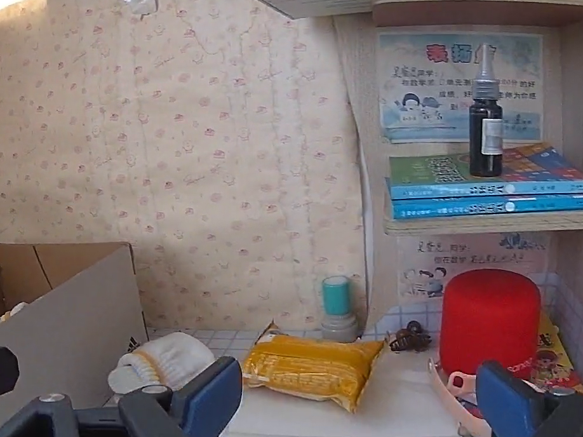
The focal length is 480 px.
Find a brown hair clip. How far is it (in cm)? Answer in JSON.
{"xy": [410, 338], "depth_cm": 43.7}
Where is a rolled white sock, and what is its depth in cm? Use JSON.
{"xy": [164, 357], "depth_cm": 36.7}
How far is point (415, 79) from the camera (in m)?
0.382
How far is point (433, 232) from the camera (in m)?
0.306
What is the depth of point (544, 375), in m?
0.361
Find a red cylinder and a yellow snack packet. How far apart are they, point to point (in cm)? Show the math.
Red cylinder: pixel (491, 329), depth ≈ 32.7 cm
Yellow snack packet: pixel (314, 370), depth ≈ 35.1 cm
Offset in the image plane ≈ 13.3 cm
Depth offset = 35.1 - 32.7 = 2.4 cm
Distance = √(offset in the image plane² + depth offset²) = √(13.3² + 2.4²) = 13.5 cm
